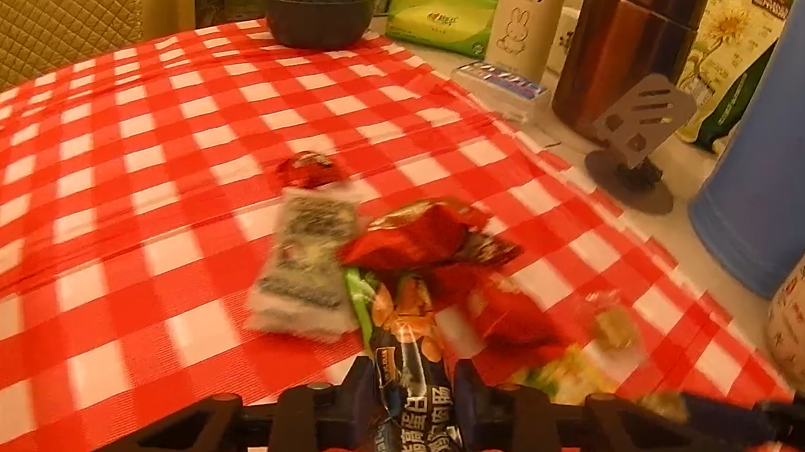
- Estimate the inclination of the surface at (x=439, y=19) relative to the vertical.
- 27°
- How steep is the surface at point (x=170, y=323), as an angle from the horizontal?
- 0°
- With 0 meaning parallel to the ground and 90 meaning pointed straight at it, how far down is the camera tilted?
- 41°
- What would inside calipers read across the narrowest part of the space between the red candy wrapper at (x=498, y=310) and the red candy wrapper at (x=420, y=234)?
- 17 mm
